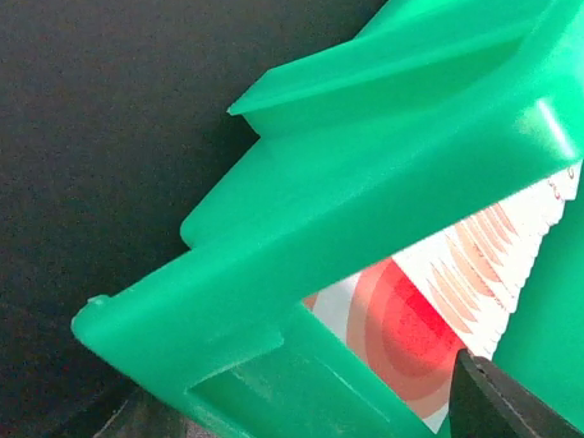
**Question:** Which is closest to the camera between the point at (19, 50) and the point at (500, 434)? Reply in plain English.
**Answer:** The closer one is the point at (500, 434).

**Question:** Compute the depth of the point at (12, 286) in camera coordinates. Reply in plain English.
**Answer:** The camera is 9.0 cm from the point at (12, 286).

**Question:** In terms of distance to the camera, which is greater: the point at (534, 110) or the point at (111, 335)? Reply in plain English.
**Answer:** The point at (111, 335) is further.

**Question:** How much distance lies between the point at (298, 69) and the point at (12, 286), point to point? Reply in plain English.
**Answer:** About 6.7 cm.

